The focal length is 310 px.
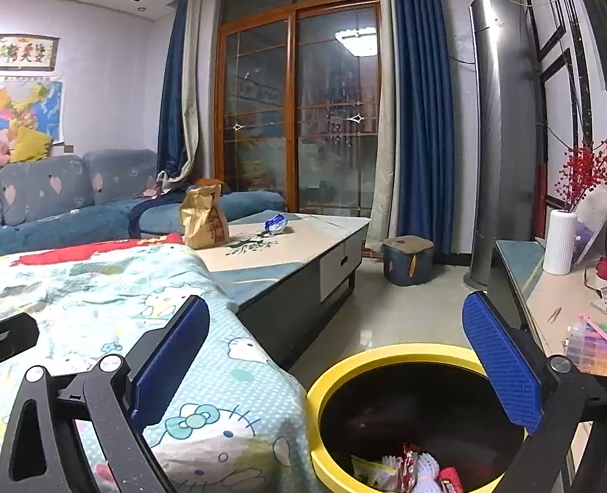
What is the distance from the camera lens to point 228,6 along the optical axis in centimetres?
252.0

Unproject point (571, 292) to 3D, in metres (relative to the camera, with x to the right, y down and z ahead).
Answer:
(0.713, 0.150, 0.602)

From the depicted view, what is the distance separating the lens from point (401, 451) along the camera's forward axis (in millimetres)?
407

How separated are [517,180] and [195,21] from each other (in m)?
3.23

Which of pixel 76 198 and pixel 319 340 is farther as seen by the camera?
pixel 76 198

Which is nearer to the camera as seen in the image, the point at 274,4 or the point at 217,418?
the point at 217,418

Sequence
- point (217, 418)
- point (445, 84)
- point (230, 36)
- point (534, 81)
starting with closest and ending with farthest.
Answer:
point (217, 418)
point (534, 81)
point (445, 84)
point (230, 36)

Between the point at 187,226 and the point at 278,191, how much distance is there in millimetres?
1701

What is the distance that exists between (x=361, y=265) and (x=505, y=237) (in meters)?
1.01

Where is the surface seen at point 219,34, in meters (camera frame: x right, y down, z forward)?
(-0.927, -2.134, 2.578)

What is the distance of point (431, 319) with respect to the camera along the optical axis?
1.41 meters

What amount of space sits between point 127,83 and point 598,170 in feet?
13.25

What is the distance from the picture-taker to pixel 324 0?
2.05 m

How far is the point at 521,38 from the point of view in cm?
116.4

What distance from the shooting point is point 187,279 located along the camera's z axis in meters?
0.49

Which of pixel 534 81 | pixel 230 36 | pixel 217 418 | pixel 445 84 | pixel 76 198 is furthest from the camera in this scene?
pixel 230 36

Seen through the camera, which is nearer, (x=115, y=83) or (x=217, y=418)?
(x=217, y=418)

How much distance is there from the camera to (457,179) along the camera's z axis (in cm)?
190.5

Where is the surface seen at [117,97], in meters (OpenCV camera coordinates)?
(-2.160, -1.596, 2.774)

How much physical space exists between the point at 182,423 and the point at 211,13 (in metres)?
3.49

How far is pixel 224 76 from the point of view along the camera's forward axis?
2722 millimetres

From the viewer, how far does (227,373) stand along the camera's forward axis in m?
0.29

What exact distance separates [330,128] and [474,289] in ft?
5.63
